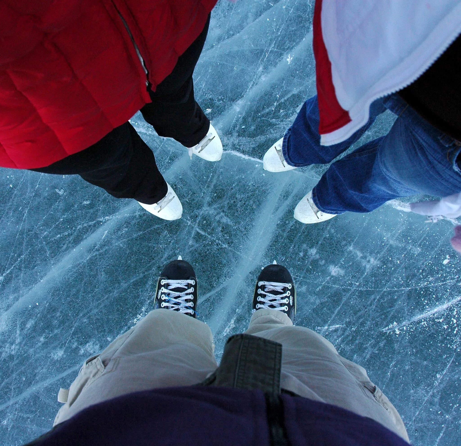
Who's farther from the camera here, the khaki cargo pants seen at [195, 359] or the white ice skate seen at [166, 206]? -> Of the khaki cargo pants seen at [195, 359] and the white ice skate seen at [166, 206], the one farther from the camera is the white ice skate.
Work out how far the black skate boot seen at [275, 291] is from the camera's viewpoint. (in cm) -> The black skate boot seen at [275, 291] is at a depth of 96.9 cm.
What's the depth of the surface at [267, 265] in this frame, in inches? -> The camera is separated from the surface at [267, 265] by 40.3 in.
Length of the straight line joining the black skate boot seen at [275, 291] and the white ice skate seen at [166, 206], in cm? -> The real-world distance between the black skate boot seen at [275, 291] and the white ice skate seen at [166, 206] is approximately 36.7 cm.
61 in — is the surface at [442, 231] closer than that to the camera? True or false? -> true
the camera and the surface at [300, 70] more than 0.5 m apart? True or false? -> true
